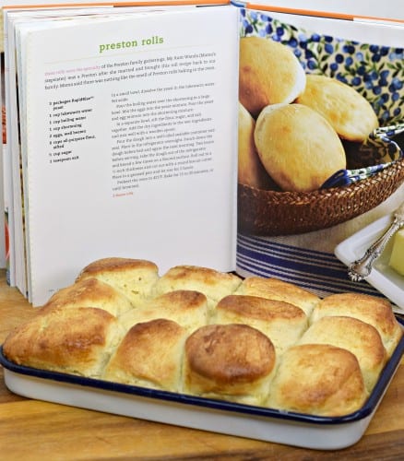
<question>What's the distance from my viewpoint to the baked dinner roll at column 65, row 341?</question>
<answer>~102.5cm</answer>
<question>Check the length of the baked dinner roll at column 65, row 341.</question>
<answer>~8.5cm</answer>
